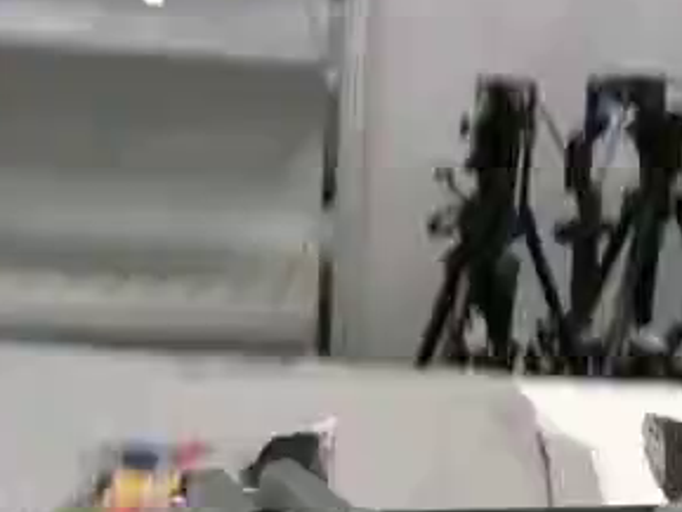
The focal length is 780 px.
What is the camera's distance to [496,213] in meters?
1.146

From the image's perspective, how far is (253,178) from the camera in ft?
4.715

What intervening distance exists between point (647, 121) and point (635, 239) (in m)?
0.188

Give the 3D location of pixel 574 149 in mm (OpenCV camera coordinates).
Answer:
(358, -163, 1163)

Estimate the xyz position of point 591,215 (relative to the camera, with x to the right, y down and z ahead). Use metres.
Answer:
(0.381, -0.062, 1.150)

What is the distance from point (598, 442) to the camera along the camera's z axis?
566 mm

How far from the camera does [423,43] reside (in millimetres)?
1577

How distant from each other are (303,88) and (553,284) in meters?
0.552

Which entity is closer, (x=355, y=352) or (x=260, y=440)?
(x=260, y=440)

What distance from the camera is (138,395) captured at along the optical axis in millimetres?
647

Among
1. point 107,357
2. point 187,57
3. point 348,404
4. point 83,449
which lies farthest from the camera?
point 187,57

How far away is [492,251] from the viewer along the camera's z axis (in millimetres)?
1093

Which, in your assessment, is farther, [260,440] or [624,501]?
[260,440]

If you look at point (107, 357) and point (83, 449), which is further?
point (107, 357)

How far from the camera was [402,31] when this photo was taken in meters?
1.570

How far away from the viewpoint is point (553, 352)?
3.940ft

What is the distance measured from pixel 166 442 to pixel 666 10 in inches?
56.35

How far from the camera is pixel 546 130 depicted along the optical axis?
5.232 ft

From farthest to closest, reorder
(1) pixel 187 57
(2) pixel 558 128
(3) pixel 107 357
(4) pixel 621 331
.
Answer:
(2) pixel 558 128 > (1) pixel 187 57 > (4) pixel 621 331 > (3) pixel 107 357

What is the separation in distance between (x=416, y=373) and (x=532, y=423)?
0.134 metres

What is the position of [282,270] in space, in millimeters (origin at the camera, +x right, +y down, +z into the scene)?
(-91, 24, 1315)

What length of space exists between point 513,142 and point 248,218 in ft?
1.850

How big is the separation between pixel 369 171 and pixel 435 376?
96.2cm
